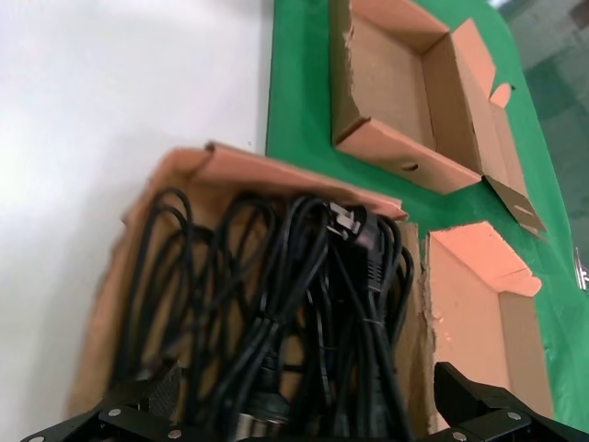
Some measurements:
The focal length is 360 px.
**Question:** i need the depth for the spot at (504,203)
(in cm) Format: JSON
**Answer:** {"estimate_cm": 46.0}

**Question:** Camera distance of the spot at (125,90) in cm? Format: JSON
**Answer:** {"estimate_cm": 27.5}

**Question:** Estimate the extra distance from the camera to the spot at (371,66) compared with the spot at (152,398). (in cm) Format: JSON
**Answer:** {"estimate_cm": 34.2}

